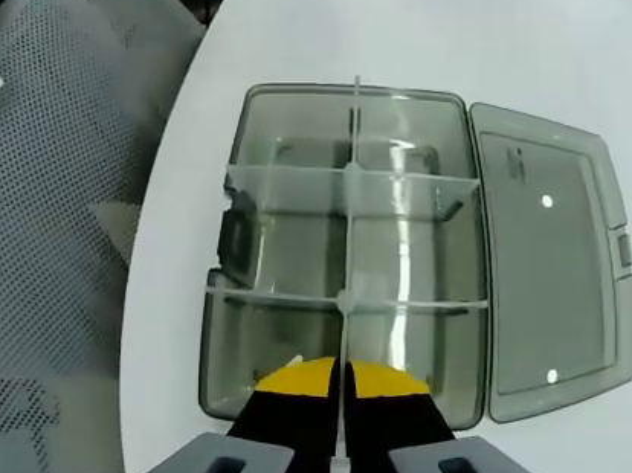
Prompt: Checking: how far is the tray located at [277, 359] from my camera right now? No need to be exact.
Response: ~16 centimetres

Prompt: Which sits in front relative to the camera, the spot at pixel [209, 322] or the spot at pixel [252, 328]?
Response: The spot at pixel [209, 322]

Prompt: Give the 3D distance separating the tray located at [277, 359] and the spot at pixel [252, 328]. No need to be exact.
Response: ~2 centimetres

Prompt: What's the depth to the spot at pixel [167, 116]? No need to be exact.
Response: ~24 centimetres

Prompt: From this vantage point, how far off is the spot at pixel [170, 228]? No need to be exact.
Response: ~19 centimetres

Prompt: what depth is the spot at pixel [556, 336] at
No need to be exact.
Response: ~13 centimetres

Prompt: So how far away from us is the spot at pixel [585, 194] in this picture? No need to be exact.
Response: ~15 centimetres

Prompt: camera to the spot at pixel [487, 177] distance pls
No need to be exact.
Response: ~15 centimetres

